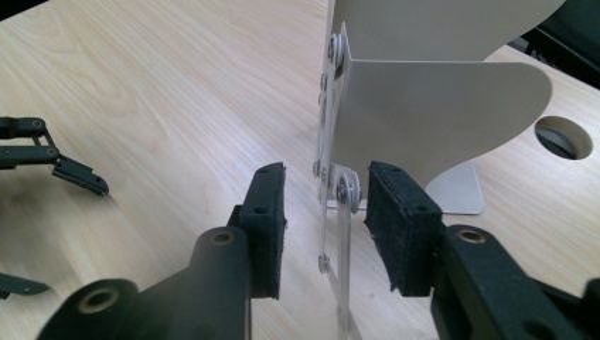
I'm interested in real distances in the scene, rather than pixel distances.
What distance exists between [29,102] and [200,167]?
19.8cm

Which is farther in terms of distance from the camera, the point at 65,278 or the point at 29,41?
the point at 29,41

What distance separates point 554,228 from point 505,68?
194mm

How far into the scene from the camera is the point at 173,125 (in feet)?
0.957

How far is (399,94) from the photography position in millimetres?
130

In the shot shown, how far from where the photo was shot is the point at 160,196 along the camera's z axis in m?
0.256

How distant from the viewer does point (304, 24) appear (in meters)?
0.361

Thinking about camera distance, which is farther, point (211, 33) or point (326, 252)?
point (211, 33)

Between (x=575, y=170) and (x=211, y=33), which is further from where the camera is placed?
(x=211, y=33)

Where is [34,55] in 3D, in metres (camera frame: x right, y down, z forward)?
(-0.292, -0.125, 0.337)

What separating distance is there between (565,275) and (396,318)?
132 mm

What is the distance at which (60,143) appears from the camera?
28.1 centimetres

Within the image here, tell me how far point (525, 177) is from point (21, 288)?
0.388 metres

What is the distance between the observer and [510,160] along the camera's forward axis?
273 mm

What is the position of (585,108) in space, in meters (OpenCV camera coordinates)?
(0.283, -0.061, 0.303)

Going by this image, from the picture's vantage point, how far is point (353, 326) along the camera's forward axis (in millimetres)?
208

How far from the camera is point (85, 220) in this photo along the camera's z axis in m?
0.246
